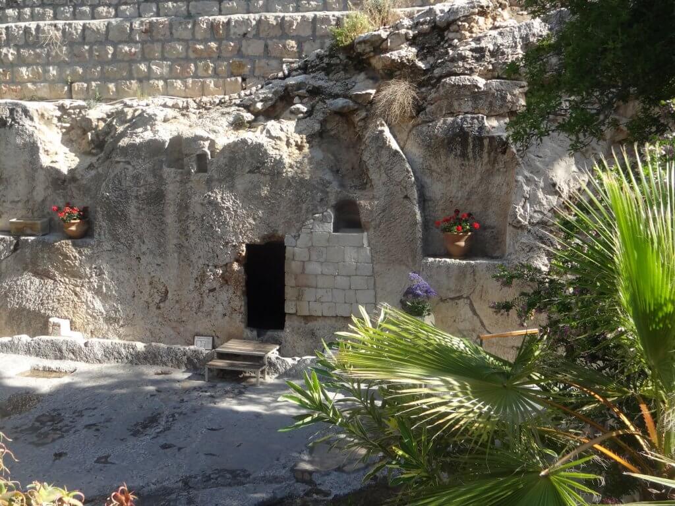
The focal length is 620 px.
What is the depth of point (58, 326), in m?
8.742
